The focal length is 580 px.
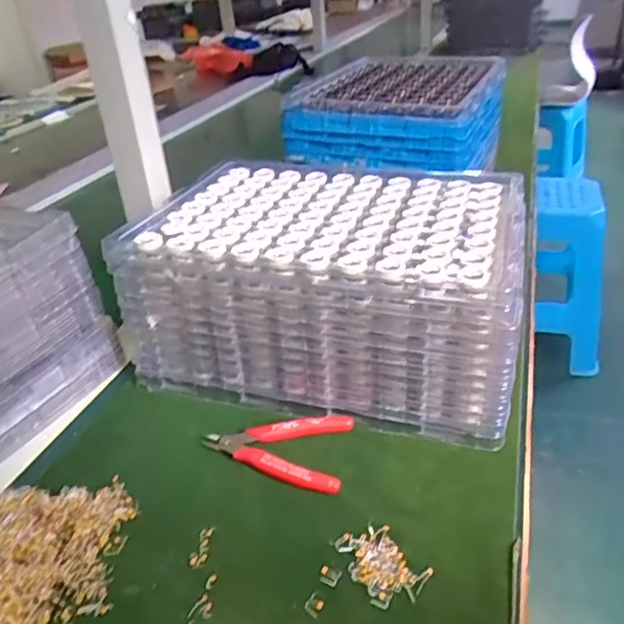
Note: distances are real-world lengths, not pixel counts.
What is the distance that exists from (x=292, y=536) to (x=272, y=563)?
0.085 feet

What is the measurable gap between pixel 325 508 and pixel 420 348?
142 millimetres

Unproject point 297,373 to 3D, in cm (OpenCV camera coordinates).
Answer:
(-1.3, 5.4, 51.0)

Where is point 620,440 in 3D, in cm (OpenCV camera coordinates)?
(78.7, 32.8, 148.6)

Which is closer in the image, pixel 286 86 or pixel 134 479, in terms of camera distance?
pixel 134 479

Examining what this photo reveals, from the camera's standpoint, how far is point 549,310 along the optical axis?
157.2 cm

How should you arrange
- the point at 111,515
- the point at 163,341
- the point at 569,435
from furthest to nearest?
the point at 569,435 → the point at 163,341 → the point at 111,515

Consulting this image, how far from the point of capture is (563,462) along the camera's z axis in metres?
1.437

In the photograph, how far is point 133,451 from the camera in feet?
1.639

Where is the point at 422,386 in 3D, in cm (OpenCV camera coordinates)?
(9.0, 6.0, 47.2)

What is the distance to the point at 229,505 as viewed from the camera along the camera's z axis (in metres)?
0.446

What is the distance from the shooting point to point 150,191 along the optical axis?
636mm

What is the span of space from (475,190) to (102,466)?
0.432 metres

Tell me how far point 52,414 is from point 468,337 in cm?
38.0

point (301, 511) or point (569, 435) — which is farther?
point (569, 435)

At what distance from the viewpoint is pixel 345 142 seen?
0.837 meters

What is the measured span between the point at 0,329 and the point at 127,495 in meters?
0.174

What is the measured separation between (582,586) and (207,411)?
1.079m

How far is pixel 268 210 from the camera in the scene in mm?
587

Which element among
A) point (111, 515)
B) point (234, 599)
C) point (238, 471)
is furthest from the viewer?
point (238, 471)

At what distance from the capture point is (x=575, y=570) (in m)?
1.252

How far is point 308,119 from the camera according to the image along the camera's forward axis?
850 millimetres

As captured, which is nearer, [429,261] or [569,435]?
[429,261]
